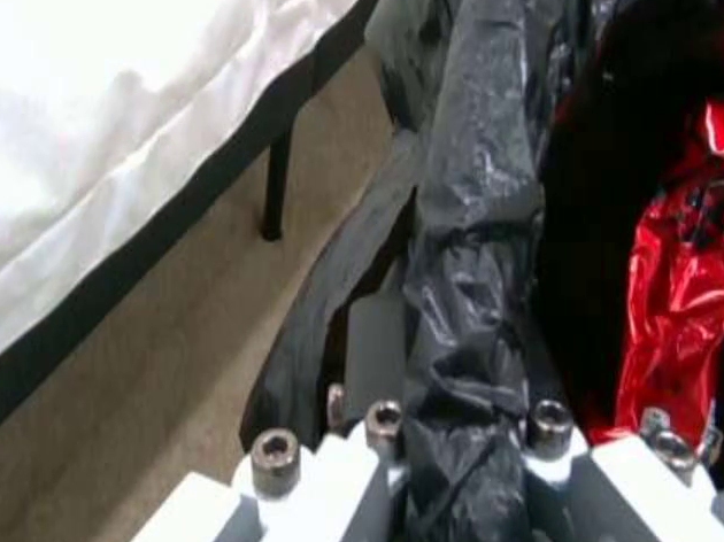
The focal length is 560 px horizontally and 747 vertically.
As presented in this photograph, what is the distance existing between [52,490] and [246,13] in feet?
1.387

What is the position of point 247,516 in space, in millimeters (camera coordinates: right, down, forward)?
(-16, 26, 79)

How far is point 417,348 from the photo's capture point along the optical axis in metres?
0.095

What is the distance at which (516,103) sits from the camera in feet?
0.343

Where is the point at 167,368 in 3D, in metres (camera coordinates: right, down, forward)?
(-0.217, 0.081, 0.629)

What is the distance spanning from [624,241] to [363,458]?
7.25 inches

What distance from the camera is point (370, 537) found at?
0.275 feet

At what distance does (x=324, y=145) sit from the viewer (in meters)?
0.857

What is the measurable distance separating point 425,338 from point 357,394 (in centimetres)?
2.0

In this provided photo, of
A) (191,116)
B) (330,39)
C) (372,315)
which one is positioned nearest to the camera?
(372,315)

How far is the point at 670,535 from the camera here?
66mm

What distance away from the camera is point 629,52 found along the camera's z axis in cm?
20.0

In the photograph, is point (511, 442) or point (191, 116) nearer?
point (511, 442)

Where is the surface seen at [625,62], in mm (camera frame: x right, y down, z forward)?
(97, -57, 204)

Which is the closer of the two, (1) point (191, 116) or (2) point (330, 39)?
(1) point (191, 116)

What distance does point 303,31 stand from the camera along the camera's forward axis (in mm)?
393

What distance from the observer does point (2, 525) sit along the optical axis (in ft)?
1.716

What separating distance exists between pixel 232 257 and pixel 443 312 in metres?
0.650

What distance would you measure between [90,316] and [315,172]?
462mm

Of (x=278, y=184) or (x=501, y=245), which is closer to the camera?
(x=501, y=245)

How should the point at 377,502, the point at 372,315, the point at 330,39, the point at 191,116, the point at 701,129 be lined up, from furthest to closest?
1. the point at 330,39
2. the point at 191,116
3. the point at 701,129
4. the point at 372,315
5. the point at 377,502

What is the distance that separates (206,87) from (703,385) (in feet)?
0.864

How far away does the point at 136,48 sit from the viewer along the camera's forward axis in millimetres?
255
